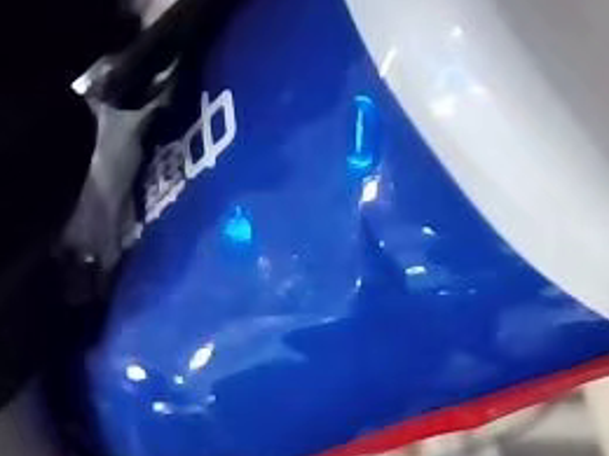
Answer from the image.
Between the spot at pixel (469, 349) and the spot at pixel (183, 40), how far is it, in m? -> 0.043
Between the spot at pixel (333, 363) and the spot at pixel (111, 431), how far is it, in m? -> 0.035
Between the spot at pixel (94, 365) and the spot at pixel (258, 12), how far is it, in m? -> 0.048
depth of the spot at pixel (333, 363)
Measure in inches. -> 2.8
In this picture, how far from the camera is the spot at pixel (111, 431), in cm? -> 8.8
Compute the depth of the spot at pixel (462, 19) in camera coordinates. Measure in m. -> 0.057
